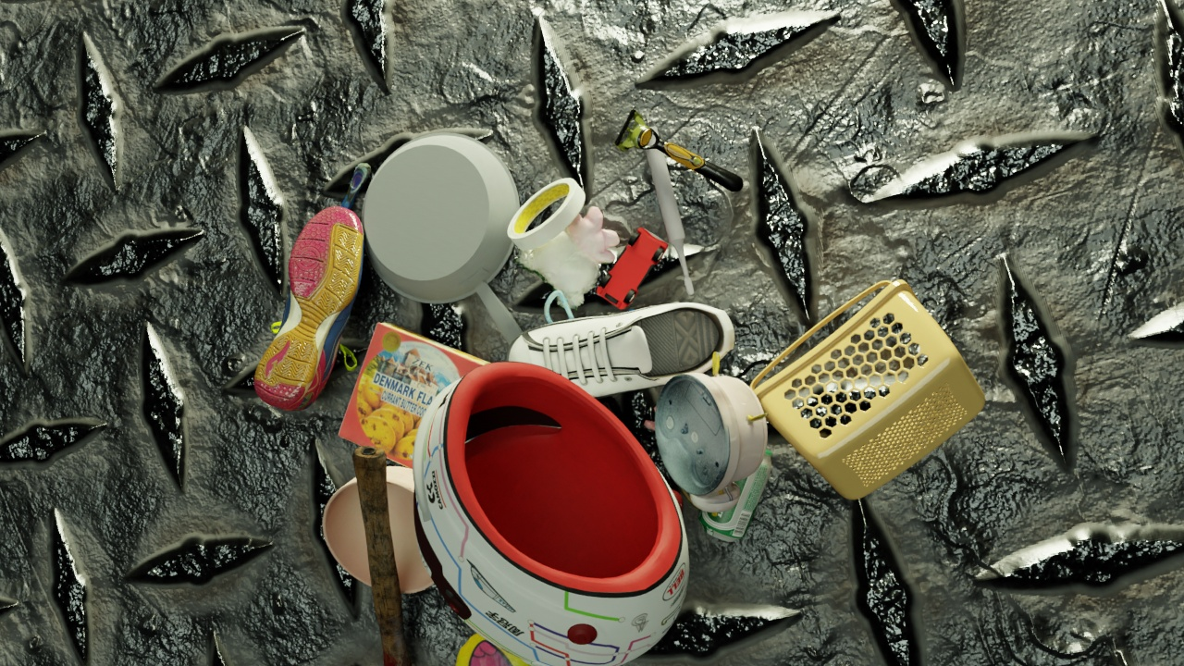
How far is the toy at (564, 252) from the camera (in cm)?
93.4
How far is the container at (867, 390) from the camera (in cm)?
83.2
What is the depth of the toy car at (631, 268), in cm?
92.4
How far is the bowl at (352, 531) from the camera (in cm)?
95.4
